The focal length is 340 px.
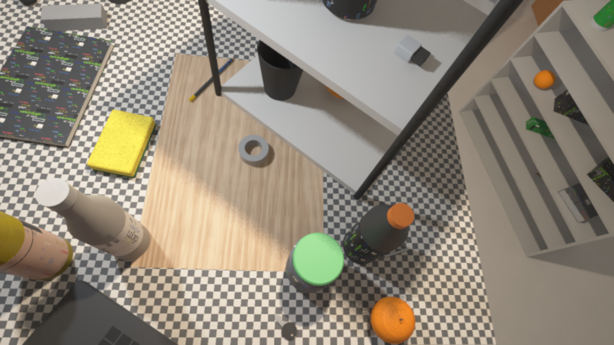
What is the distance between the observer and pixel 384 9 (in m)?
0.502

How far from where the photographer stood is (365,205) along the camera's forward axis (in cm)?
63.0

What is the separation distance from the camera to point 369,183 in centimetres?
55.8

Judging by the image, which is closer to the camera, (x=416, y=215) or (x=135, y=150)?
(x=135, y=150)

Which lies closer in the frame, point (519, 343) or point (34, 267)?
point (34, 267)

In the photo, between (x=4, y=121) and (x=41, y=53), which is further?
(x=41, y=53)

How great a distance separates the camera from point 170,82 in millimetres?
680

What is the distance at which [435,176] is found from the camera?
673mm

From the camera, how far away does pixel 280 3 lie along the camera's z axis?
48.1 centimetres

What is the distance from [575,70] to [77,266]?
161.2cm

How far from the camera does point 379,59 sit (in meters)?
0.463

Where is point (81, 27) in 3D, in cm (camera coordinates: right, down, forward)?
(-45.7, -29.4, 69.6)

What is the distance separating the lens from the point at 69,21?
679 mm

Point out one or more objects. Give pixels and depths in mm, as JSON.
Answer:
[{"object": "key", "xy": [286, 328], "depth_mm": 528}, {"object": "block", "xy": [74, 17], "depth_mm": 674}, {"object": "sponge", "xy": [122, 144], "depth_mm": 590}]

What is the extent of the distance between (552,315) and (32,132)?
1.864m

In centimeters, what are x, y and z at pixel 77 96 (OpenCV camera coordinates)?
(-41.7, -13.8, 62.6)

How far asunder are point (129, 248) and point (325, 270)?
28.3cm

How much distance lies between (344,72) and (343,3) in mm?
96
